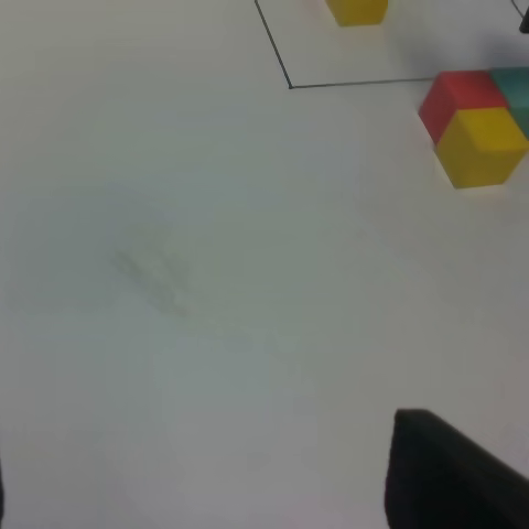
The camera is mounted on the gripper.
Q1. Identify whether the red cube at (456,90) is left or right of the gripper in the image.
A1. right

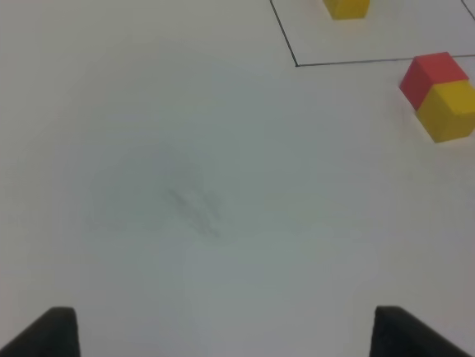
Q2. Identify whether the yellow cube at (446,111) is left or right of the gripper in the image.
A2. right

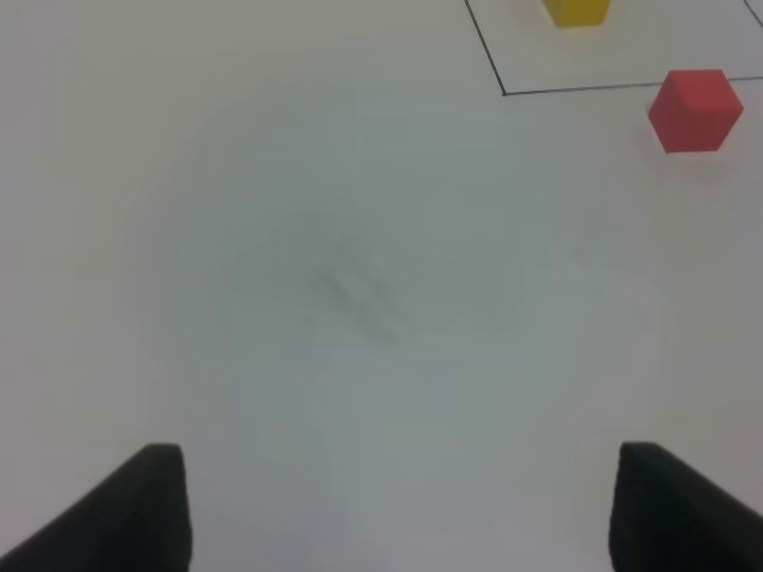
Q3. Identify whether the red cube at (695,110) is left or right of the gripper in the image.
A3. right

